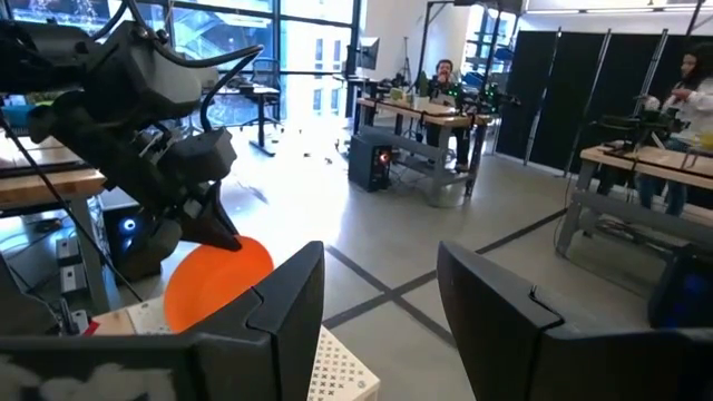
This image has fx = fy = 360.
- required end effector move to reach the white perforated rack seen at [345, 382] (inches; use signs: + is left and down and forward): (0.9, 12.5, 9.6)
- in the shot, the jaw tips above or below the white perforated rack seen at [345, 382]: above
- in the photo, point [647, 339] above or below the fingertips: below
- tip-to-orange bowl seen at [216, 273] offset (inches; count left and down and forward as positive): (6.6, 6.7, 10.2)
